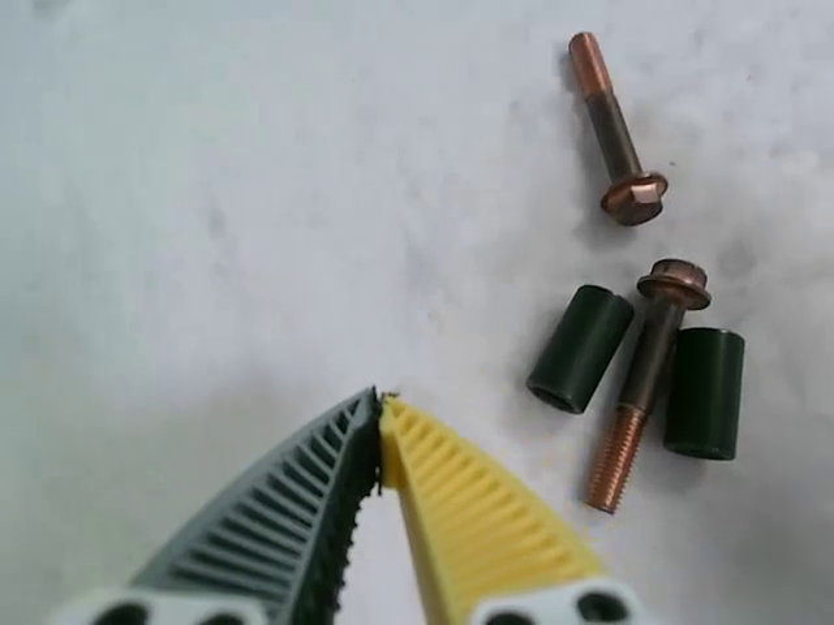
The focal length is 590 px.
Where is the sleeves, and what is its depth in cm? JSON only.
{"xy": [581, 347], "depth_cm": 16.4}
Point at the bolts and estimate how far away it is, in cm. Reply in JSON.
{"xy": [618, 126], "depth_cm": 19.3}
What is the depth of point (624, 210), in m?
0.183
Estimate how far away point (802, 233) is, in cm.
18.8
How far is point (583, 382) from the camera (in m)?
0.162
